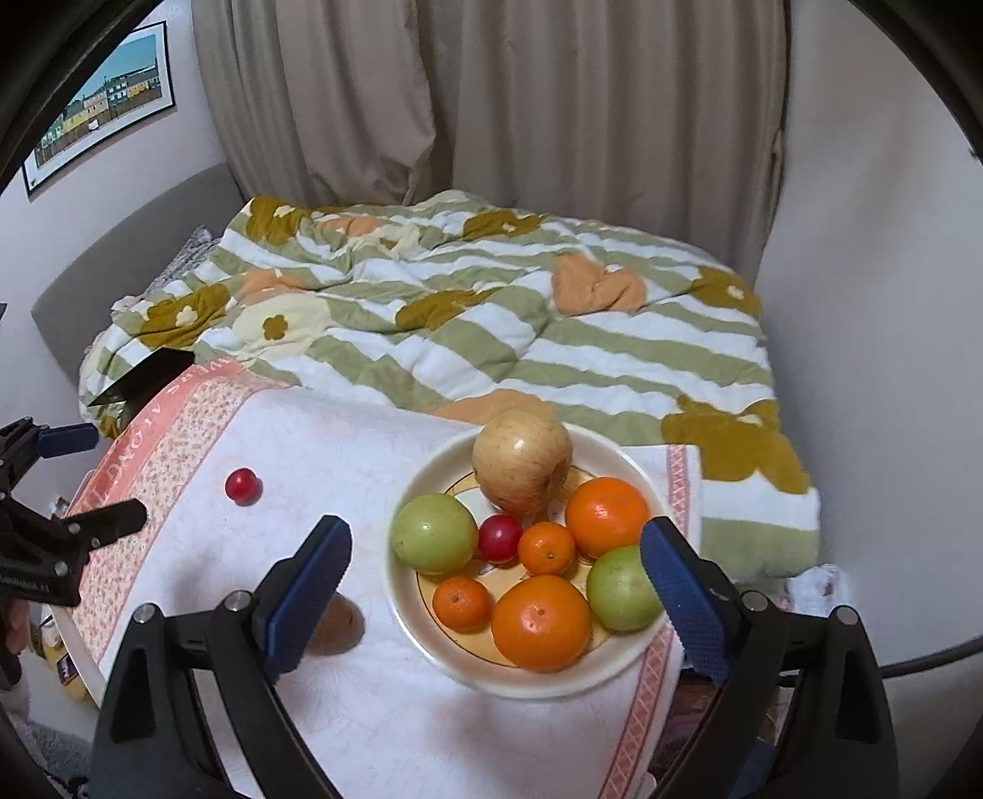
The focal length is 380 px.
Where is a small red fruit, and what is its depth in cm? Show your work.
Location: (499, 533)
Edges: (491, 563), (505, 514)
Size in pixels = √((505 − 491)² + (563 − 514)²) = 51 px
Real size ≈ 3.4 cm
Depth = focal length × real size / size in pixels = 380 × 3.4 / 51 = 25.3 cm
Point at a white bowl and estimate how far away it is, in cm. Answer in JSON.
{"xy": [448, 472], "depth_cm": 28.8}
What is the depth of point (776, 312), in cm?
81.1
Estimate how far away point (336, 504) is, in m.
0.29
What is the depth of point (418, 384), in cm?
59.8
